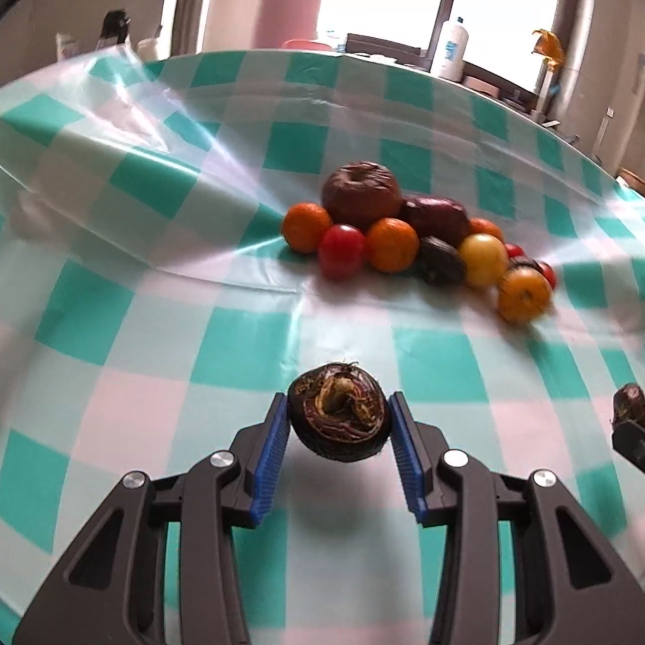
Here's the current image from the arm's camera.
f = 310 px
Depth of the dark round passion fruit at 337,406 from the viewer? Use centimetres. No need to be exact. Roughly 11 cm.
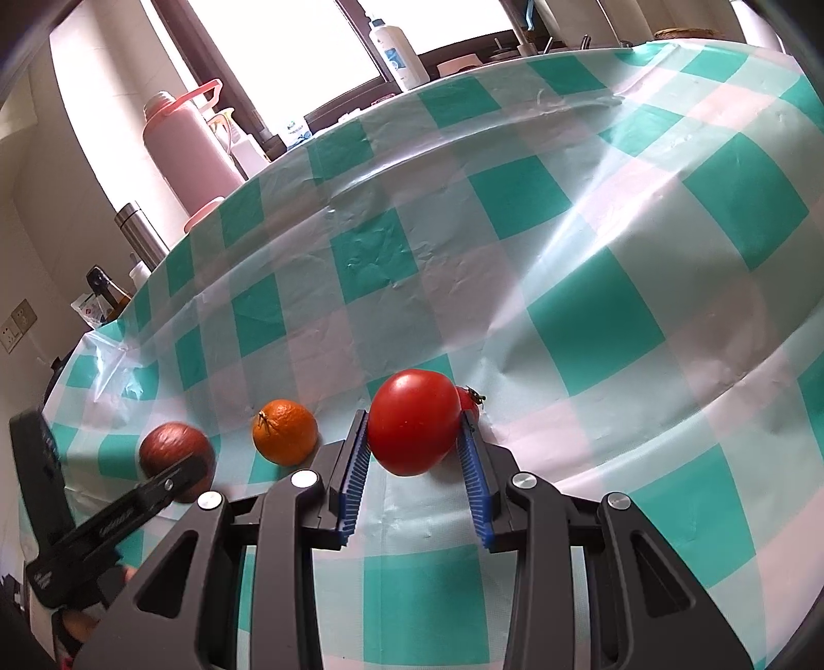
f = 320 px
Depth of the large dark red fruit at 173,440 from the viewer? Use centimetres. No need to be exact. Roughly 17 cm.
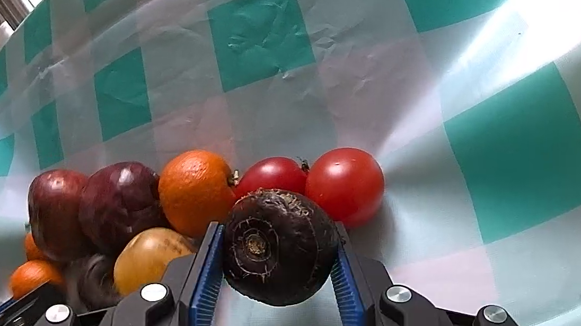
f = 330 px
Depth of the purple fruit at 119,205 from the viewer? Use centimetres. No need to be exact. Roughly 15 cm.
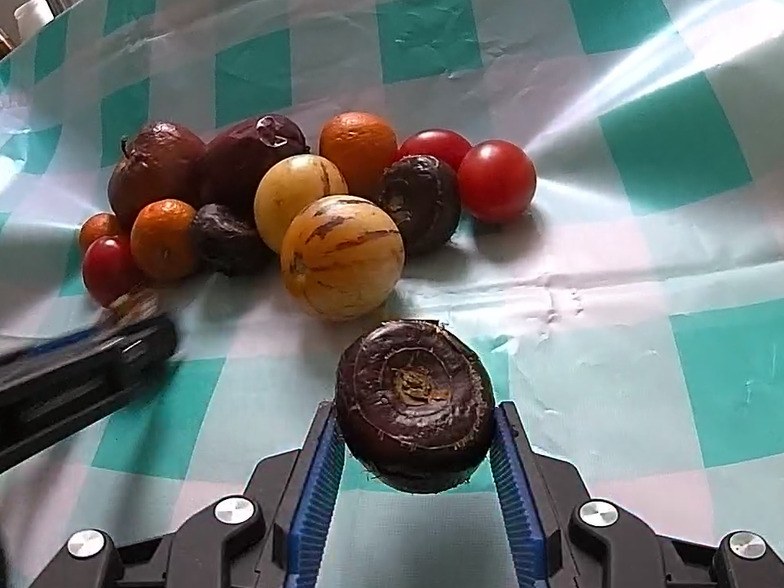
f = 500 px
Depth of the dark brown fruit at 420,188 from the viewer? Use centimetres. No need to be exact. Roughly 20 cm.
